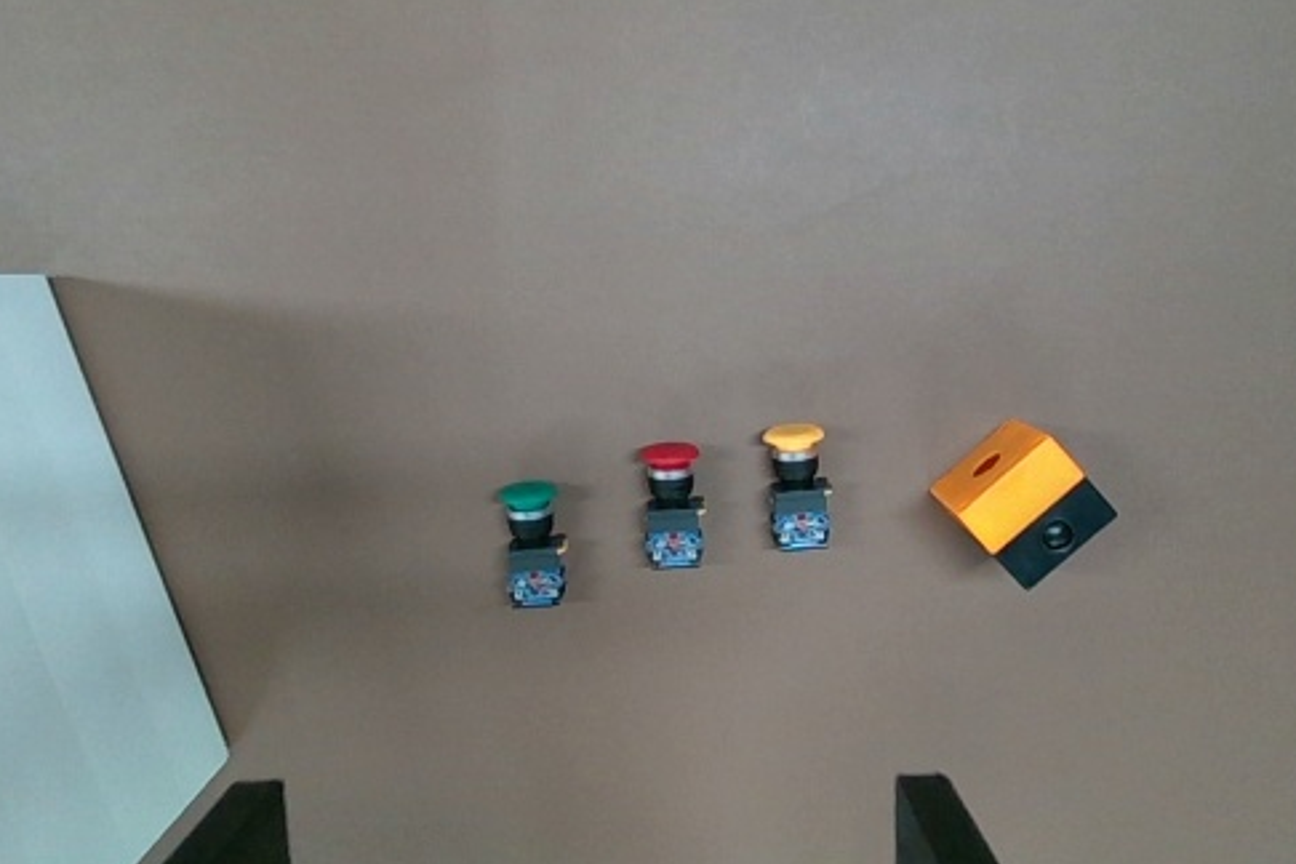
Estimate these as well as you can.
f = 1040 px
Operator: If you stretched a string from the red-capped button at (662, 454) straight to the orange block at (1017, 470), how long would it be? Use inches.
Robot: roughly 8.4 inches
Operator: The orange block: how wide? Use inches.
Robot: roughly 2.8 inches
Operator: What's the distance from my viewpoint to the red-capped button at (662, 454)? Use inches.
Robot: roughly 25.7 inches
